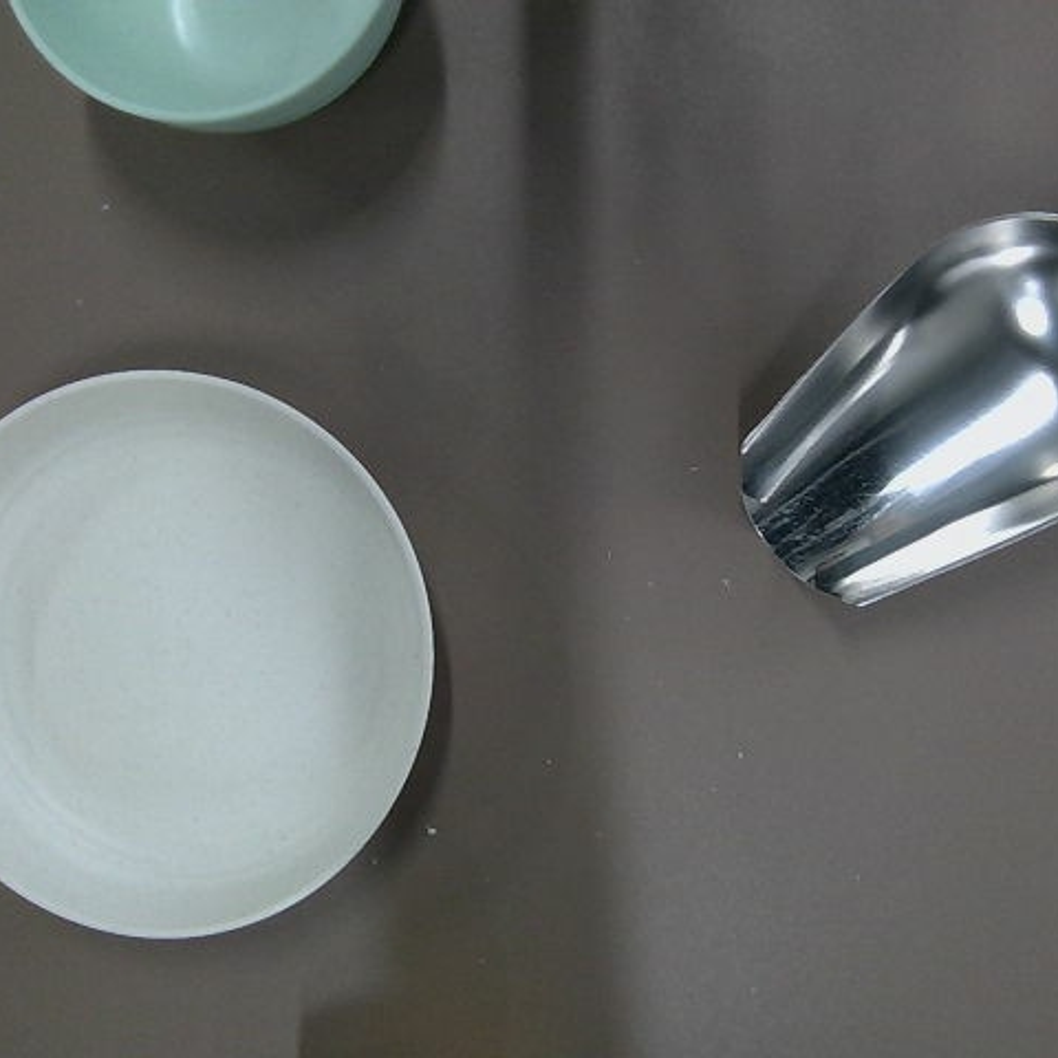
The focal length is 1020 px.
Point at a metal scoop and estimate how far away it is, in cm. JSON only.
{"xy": [1003, 386], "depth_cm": 33.7}
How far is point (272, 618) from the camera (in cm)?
37.3
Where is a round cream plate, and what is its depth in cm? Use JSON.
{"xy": [190, 627], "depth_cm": 37.4}
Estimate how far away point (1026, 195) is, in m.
0.356
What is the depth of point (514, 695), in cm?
37.2
